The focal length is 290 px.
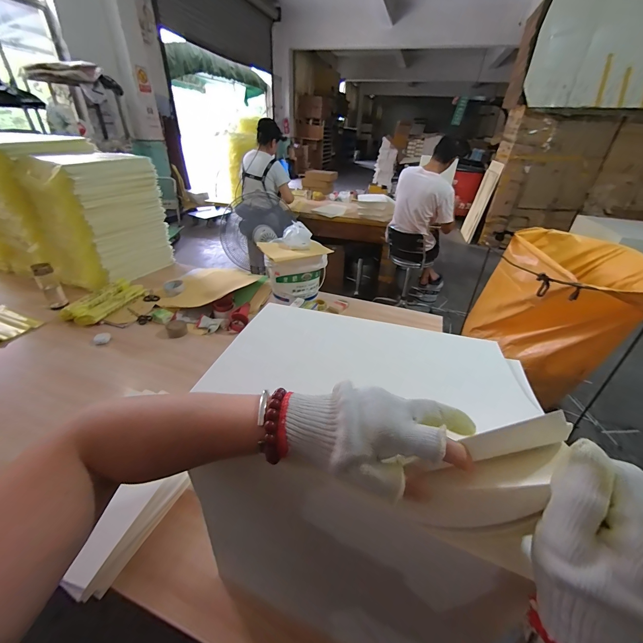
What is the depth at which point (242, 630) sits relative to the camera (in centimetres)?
46.9

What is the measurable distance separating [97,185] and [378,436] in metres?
1.587

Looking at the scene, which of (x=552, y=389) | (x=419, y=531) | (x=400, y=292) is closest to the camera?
(x=419, y=531)

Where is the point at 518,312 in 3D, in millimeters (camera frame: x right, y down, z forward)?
(989, -43, 1475)

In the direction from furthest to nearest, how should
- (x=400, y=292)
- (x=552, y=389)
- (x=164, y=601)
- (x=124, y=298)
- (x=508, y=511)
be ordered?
(x=400, y=292) → (x=552, y=389) → (x=124, y=298) → (x=164, y=601) → (x=508, y=511)

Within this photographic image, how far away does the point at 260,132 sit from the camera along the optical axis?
2222 millimetres

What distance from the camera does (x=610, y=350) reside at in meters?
1.285

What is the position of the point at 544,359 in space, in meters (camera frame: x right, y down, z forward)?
(1.112, 0.192, 1.469)

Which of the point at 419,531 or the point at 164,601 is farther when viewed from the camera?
the point at 164,601

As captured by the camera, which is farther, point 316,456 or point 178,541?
point 178,541

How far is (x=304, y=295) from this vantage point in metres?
1.295

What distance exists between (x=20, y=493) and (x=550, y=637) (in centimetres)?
36.3

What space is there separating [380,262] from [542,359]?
5.470 feet

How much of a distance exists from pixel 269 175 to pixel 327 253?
1.459 meters

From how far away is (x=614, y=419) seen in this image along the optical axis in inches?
69.51

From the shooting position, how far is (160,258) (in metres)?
1.642

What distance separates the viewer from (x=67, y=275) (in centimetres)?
139.2

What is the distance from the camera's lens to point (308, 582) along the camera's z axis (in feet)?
1.520

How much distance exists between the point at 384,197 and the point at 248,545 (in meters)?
2.737

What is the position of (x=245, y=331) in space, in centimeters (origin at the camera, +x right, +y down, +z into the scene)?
(-11.3, 1.4, 43.6)

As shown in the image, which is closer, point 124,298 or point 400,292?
point 124,298

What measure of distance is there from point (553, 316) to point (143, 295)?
6.235ft

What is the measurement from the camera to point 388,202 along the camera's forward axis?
259.3 cm
